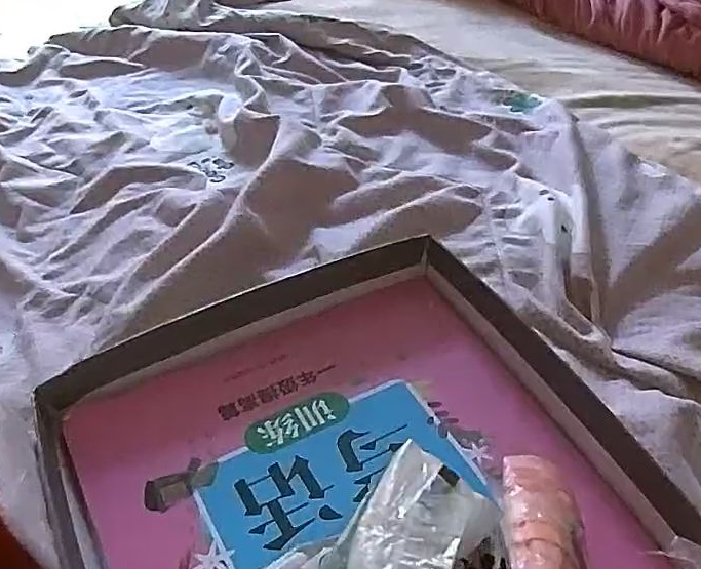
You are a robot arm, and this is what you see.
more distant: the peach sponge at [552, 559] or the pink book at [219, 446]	The pink book.
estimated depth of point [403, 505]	100 millimeters.
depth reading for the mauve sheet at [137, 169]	491 millimeters.
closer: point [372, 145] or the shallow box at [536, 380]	The shallow box at [536, 380].
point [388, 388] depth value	302 millimeters.
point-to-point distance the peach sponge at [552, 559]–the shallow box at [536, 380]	131 millimeters.
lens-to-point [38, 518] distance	206 millimeters.
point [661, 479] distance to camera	228 millimeters.
